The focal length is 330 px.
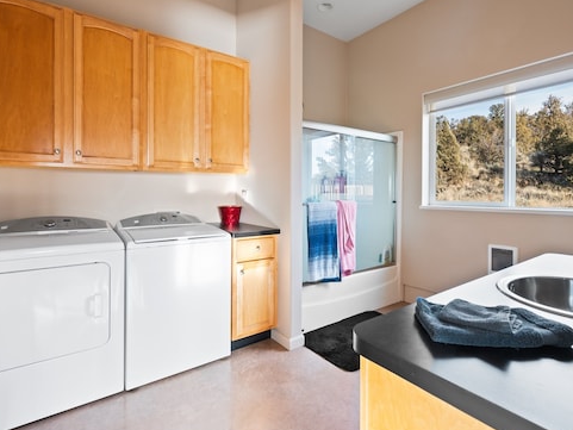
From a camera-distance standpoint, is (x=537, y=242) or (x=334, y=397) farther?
(x=537, y=242)

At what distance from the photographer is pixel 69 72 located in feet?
6.68

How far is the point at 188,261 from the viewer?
2.11 meters

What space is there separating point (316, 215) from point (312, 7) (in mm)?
2103

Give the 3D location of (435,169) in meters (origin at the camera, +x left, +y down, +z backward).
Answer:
(-1.44, -0.44, -3.14)

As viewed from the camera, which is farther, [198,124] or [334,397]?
[198,124]

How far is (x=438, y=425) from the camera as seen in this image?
615 mm

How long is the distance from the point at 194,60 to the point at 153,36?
0.31 metres

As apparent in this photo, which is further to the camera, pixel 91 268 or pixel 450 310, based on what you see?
pixel 91 268

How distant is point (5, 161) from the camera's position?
189 cm

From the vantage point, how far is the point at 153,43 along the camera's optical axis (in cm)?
230

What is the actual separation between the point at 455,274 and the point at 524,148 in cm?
119

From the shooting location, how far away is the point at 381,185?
330cm

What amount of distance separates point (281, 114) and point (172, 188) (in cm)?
109

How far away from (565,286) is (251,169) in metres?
2.16

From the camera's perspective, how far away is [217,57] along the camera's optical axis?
101 inches

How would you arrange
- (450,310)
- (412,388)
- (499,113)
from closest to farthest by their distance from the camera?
(412,388), (450,310), (499,113)

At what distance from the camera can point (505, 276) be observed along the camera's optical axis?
125 cm

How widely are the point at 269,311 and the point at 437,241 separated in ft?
5.56

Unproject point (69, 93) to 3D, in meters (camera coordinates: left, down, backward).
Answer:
(1.32, -0.75, -2.04)

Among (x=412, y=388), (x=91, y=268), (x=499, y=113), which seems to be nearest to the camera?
(x=412, y=388)

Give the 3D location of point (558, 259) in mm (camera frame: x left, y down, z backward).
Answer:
(-1340, 215, -1592)

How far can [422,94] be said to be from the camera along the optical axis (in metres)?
3.07
